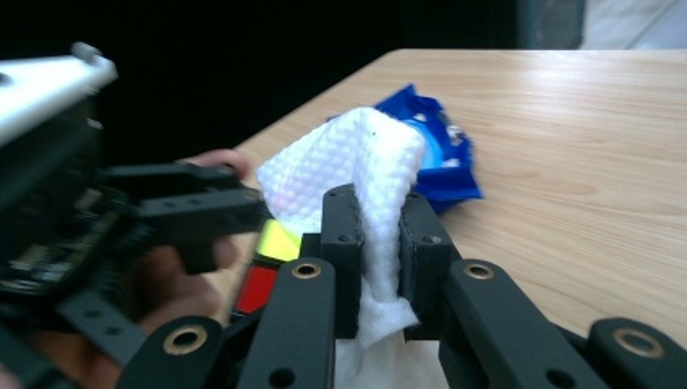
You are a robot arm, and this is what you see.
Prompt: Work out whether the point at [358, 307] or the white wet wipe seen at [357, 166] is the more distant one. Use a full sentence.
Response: Of the two, the point at [358, 307] and the white wet wipe seen at [357, 166], the farther is the white wet wipe seen at [357, 166].

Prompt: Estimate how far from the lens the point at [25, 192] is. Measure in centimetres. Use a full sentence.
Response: From where the picture was taken, the point at [25, 192] is about 9.6 cm away.

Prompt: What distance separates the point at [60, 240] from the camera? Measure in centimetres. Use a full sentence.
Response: From the viewpoint of this photo, the point at [60, 240] is 12.0 cm away.

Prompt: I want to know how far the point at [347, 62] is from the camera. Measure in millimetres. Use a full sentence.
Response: In camera coordinates, the point at [347, 62] has a depth of 1237 mm.

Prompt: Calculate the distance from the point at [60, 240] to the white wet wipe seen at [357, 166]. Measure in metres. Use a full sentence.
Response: Taking depth into account, the point at [60, 240] and the white wet wipe seen at [357, 166] are 0.105 m apart.

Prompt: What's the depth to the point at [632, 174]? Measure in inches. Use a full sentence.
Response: In camera coordinates, the point at [632, 174] has a depth of 10.1 in.

